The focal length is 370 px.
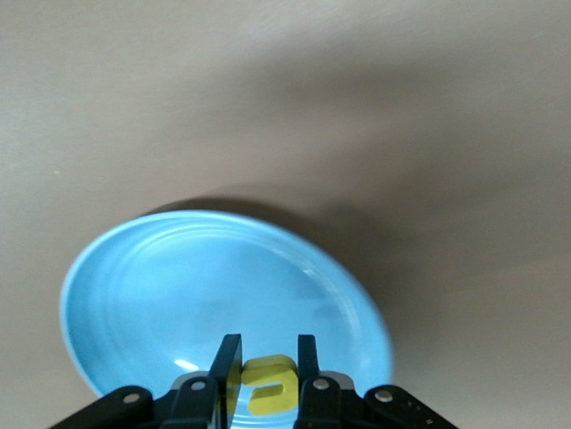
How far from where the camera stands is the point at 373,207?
0.19 metres

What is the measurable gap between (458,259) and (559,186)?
0.187 feet

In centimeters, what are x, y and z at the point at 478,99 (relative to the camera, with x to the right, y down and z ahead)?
(8.5, -5.0, 15.8)

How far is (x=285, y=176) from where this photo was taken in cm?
18.6

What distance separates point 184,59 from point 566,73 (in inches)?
6.48

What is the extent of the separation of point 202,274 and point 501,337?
178 millimetres

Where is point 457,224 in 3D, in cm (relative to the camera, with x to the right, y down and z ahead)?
(8.7, 0.5, 18.4)

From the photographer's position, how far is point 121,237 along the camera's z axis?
0.19m

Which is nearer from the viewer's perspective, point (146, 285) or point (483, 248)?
point (483, 248)

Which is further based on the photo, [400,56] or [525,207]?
[525,207]

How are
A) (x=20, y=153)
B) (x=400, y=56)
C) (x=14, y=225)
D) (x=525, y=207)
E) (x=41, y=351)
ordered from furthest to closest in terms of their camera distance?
(x=41, y=351) > (x=14, y=225) > (x=20, y=153) > (x=525, y=207) > (x=400, y=56)

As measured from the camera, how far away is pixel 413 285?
20.3cm

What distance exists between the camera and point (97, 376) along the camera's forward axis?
9.47 inches

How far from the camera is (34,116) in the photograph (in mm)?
191

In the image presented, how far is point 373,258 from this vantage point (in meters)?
0.20

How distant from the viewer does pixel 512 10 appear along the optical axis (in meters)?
0.14

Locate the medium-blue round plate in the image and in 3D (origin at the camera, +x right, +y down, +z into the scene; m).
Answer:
(157, 298), at (-0.079, 0.052, 0.227)

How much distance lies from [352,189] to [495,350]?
0.441ft
